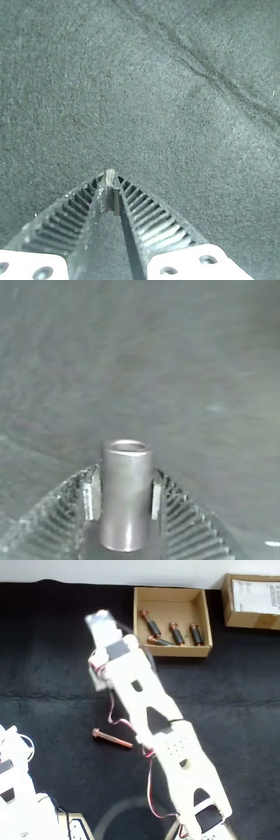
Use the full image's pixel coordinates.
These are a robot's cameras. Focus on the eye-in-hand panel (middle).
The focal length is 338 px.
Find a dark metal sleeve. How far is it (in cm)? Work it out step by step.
Pixel: (127, 474)
Edge pixels: (126, 551), (127, 439)
Size in the image = √((127 - 126)² + (551 - 439)²) = 112 px
True size ≈ 4.1 cm
Depth = focal length · true size / size in the image = 338 · 4.1 / 112 = 12.4 cm
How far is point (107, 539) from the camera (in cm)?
12.4
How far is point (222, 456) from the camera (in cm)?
16.2
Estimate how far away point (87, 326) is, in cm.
15.3
